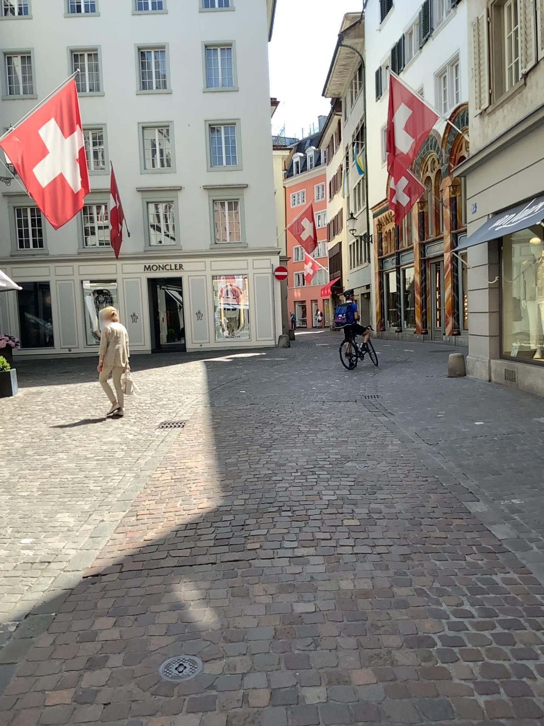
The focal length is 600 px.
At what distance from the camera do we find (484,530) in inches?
155

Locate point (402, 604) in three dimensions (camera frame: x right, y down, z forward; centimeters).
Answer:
(64, 120, 298)

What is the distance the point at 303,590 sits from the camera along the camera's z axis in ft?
10.3

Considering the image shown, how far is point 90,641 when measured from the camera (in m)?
2.79

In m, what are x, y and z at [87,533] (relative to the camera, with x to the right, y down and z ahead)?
(-1.26, 1.17, 4.11)

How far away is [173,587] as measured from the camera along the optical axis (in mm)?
3270

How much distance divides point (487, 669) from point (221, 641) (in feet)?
3.72

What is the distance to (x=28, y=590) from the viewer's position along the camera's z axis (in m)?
3.32

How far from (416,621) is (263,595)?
773mm

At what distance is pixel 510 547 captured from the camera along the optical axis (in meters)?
3.66

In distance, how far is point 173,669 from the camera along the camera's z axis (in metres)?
2.52

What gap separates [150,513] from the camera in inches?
175

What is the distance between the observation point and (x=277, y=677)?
2.42 meters

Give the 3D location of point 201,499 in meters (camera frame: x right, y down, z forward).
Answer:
(-0.56, 1.08, 4.71)
